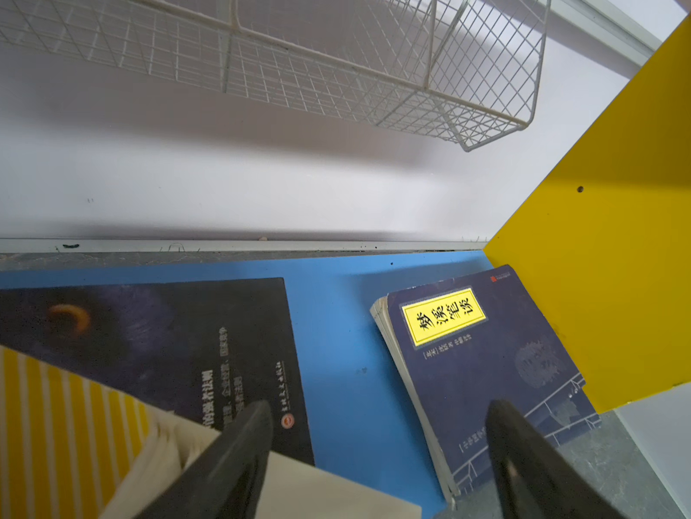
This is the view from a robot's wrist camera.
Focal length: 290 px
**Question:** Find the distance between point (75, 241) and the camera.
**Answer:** 378 millimetres or so.

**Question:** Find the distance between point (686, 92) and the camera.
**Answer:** 197 millimetres or so.

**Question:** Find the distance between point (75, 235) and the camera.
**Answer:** 390 millimetres or so.

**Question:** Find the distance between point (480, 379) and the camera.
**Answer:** 229 millimetres or so.

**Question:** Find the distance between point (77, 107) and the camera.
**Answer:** 297 millimetres or so.

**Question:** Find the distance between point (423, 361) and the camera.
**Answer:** 222 millimetres or so.

